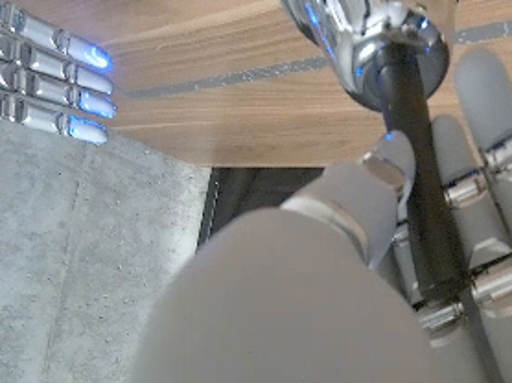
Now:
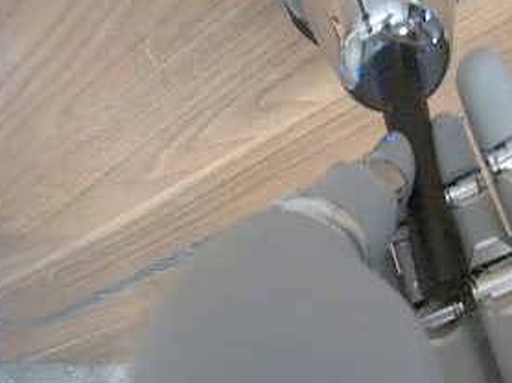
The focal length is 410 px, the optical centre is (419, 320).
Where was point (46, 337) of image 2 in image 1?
[136, 112]
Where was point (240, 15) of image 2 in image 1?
out of view
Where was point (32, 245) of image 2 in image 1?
[151, 10]
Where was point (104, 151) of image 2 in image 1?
out of view
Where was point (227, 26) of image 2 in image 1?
out of view
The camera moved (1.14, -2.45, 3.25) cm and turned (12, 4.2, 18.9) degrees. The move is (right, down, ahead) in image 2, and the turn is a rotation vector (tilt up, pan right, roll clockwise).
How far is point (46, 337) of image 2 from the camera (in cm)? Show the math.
In image 1: (136, 112)
Lens distortion: small, but non-square pixels can throw off triangulation
Estimated depth ≈ 65.5 cm
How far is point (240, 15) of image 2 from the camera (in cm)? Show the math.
In image 1: out of view, so can't triangulate
Estimated depth ≈ 22.6 cm
